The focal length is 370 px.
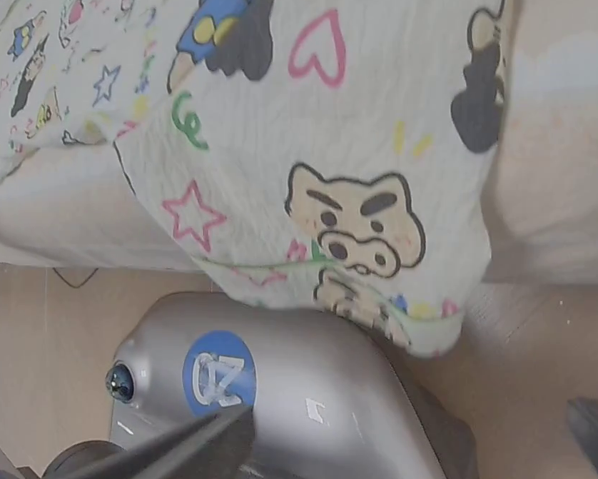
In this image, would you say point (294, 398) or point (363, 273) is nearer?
point (363, 273)

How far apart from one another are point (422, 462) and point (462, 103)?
0.294 meters

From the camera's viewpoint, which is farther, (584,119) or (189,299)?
(189,299)

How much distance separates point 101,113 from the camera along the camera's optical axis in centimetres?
16.8

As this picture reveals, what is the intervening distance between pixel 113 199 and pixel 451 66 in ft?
0.600

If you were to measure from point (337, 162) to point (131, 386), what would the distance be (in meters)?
0.413

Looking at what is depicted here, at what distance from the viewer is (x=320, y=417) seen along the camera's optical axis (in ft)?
0.981

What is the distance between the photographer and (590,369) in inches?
13.94

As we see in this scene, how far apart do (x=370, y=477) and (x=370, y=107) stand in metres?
0.297

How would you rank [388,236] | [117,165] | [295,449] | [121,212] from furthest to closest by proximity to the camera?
1. [295,449]
2. [121,212]
3. [117,165]
4. [388,236]

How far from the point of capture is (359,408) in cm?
29.3

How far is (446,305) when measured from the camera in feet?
0.363

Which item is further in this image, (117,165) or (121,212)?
(121,212)

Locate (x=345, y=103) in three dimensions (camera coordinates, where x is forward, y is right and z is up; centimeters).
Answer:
(10.1, 1.2, 3.9)

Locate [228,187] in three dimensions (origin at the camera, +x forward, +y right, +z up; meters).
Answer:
(0.142, -0.027, 0.019)

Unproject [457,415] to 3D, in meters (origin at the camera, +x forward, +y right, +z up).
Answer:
(0.417, 0.192, -0.231)

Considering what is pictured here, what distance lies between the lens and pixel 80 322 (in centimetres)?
97.0

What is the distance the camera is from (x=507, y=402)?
0.396 m

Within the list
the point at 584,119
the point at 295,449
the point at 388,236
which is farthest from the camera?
the point at 295,449

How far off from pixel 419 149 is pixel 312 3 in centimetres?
5.5

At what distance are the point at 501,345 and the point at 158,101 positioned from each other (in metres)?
0.460

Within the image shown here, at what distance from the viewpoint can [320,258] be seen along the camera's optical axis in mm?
143

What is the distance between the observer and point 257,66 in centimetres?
11.4
